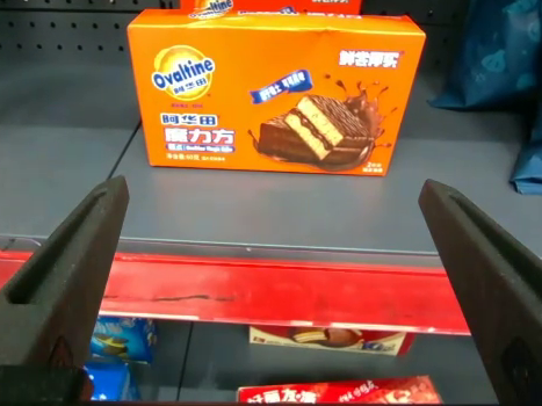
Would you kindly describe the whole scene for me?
Two dark gripper fingers reach in from the sides toward a grey store-style shelf with a red front edge. An orange Ovaltine box showing a chocolate-coated cake stands on the shelf, with a dark blue bag at the right. More packages in red and blue can be seen on the level below.

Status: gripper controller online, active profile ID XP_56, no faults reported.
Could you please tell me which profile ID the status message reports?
Profile ID XP_56

Tell me the distance from the viewpoint to the orange box at (276, 92).
~0.232 metres

At what distance from the camera does the red edge strip at (264, 288) appear?
~0.220 metres

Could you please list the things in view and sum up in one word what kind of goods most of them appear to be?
Snacks

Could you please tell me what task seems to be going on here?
A gripper seems to be approaching a shelf to pick up a packaged snack box.

